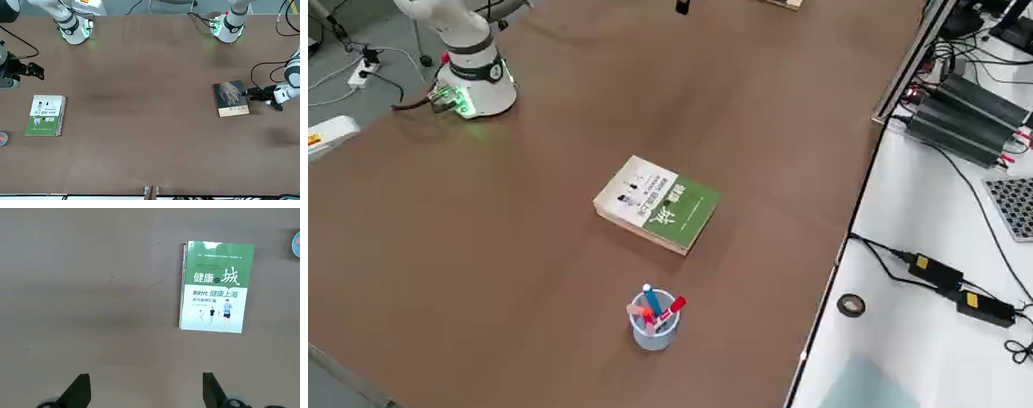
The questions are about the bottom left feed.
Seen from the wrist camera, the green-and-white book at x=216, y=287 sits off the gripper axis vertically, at 2.6 inches up.
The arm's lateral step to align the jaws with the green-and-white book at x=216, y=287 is 6.4 inches right.
